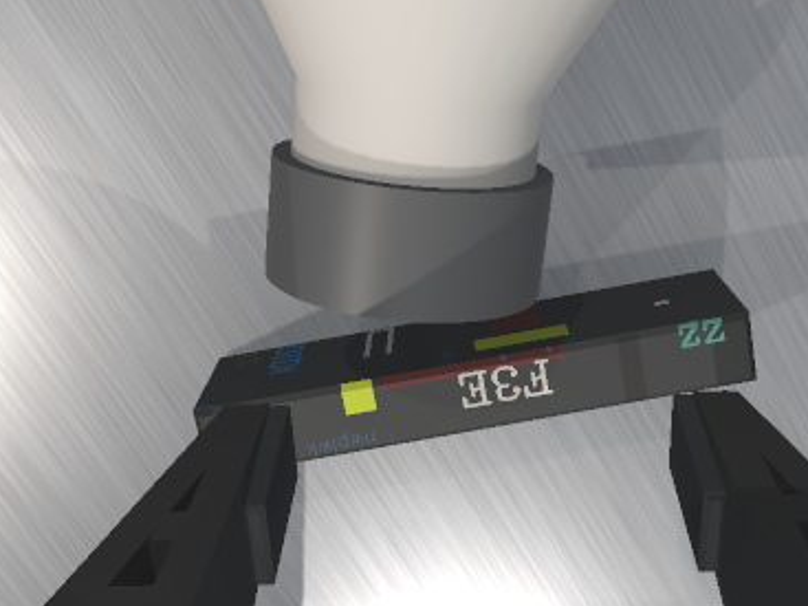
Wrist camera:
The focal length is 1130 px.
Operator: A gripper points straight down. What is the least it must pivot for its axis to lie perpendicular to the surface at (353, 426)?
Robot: 0°.
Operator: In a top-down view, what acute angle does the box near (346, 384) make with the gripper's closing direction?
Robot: 8°.
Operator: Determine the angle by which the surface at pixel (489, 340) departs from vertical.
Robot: 0°.
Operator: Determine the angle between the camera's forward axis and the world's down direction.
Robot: 18°.
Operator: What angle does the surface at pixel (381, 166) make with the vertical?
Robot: 77°.
